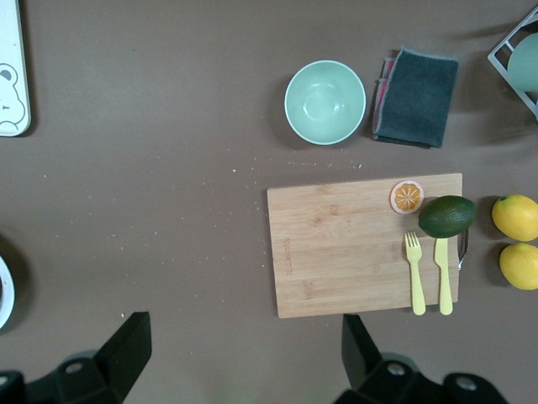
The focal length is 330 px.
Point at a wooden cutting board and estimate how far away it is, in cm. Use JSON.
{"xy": [340, 263], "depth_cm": 56.9}
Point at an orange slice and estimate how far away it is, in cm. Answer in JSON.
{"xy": [408, 193], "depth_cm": 54.3}
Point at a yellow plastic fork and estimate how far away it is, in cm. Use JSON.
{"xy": [414, 250], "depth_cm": 55.5}
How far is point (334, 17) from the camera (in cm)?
50.8
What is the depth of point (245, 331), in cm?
60.8
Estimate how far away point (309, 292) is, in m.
0.579
